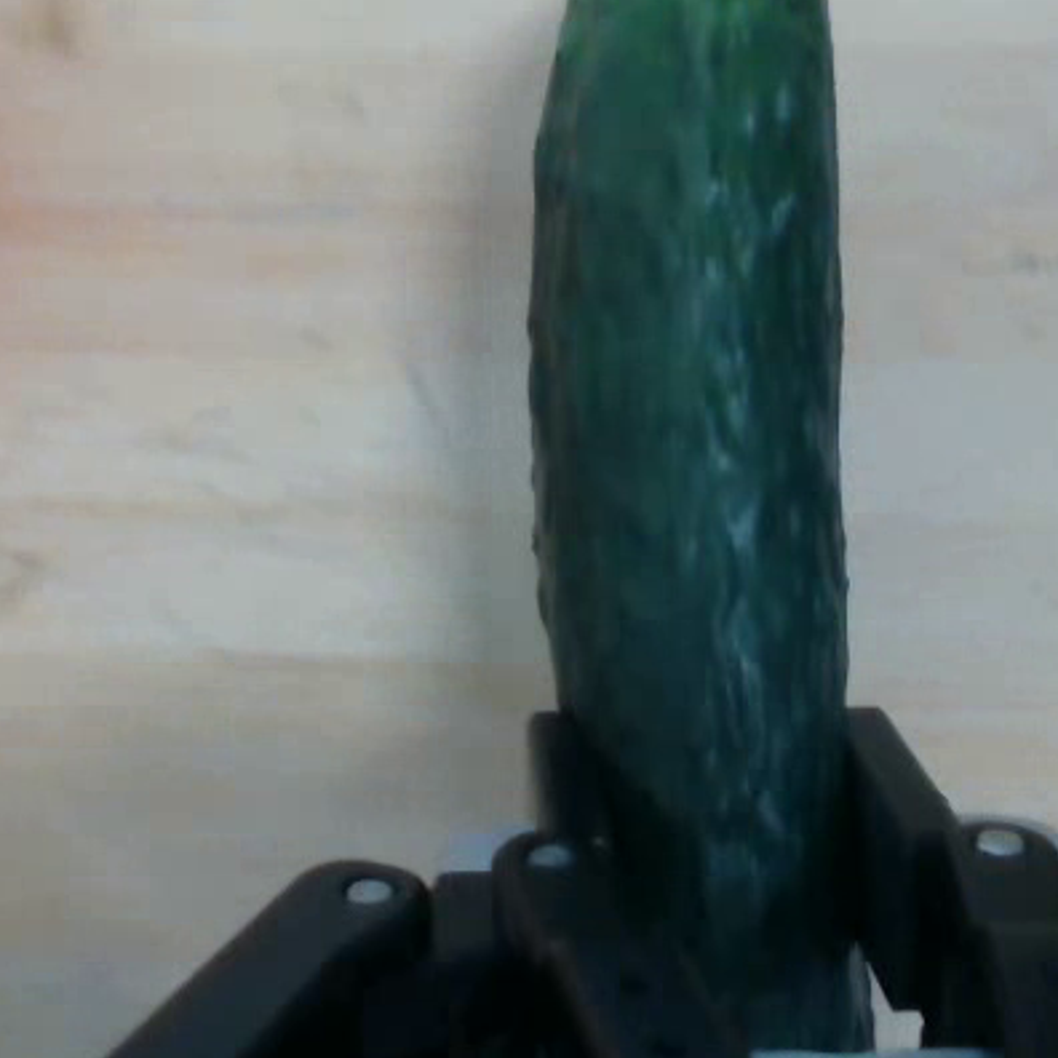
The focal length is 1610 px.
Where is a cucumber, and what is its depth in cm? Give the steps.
Position in the image: (682, 324)
Opposite edges: (537, 520), (838, 509)
Apparent size = √((838 − 537)² + (520 − 509)²) = 301 px
Physical size ≈ 3.4 cm
Distance from the camera = focal length × physical size ÷ apparent size = 1610 × 3.4 ÷ 301 = 18.2 cm
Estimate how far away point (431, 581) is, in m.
0.248
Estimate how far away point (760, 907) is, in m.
0.171
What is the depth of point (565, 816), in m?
0.166
